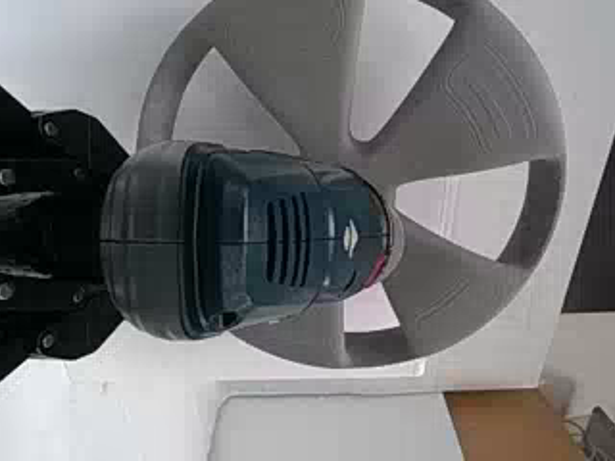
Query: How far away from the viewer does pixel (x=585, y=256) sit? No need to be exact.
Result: 112 cm
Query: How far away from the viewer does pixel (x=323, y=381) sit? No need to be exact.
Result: 122 cm
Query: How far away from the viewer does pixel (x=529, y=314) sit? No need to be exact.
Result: 114 cm
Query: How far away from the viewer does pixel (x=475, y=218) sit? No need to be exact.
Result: 101 cm
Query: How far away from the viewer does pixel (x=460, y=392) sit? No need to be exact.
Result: 125 cm
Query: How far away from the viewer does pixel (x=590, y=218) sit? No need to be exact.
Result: 107 cm
